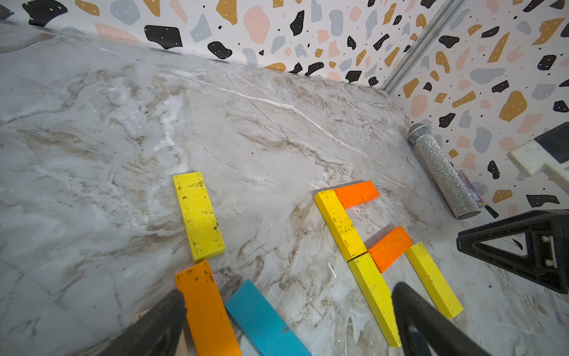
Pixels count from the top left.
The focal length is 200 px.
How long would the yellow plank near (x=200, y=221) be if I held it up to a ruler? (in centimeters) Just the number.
9.0
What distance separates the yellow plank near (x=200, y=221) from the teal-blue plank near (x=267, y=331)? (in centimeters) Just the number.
11.1
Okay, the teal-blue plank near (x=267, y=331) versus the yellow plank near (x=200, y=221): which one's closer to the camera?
teal-blue plank
